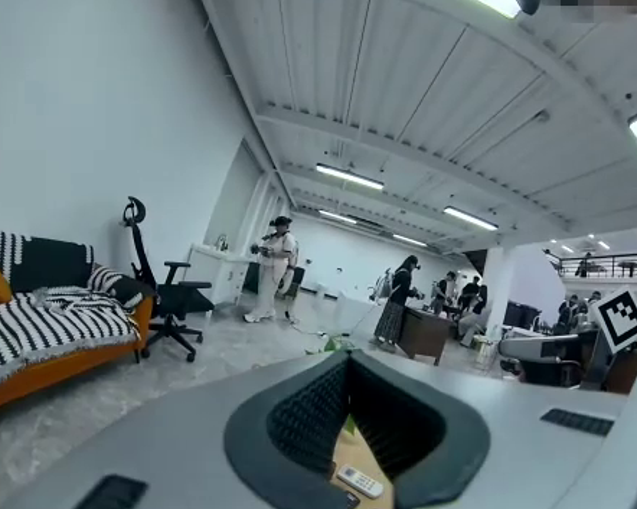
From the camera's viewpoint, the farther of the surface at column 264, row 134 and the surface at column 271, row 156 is the surface at column 271, row 156.
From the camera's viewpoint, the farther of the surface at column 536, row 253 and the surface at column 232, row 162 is the surface at column 536, row 253.
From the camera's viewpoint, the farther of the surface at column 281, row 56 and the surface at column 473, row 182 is the surface at column 473, row 182.
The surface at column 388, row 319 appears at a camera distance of three hundred twelve centimetres.
